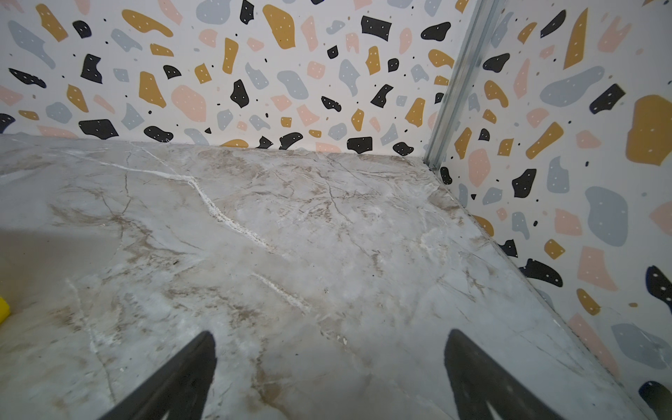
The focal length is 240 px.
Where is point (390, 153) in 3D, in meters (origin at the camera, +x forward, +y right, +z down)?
(0.535, 0.134, -0.118)

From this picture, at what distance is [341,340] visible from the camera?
19.5 cm

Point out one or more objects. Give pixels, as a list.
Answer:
- bin [2,309]

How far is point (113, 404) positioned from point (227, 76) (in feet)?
1.415

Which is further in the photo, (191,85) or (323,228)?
(191,85)

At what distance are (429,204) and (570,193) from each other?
0.531 ft

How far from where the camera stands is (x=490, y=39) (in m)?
0.406

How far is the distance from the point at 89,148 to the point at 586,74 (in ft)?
2.320

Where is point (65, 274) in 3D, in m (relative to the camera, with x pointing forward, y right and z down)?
(0.213, -0.242, 0.055)

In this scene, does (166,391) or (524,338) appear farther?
(524,338)

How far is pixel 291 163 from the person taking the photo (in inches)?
16.57

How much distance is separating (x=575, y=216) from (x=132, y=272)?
487mm

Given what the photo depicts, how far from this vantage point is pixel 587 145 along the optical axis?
10.75 inches

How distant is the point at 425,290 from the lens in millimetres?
243

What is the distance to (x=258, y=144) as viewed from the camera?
19.23 inches

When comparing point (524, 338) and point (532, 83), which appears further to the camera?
point (532, 83)

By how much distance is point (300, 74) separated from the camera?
428mm

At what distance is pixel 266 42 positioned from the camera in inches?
15.62
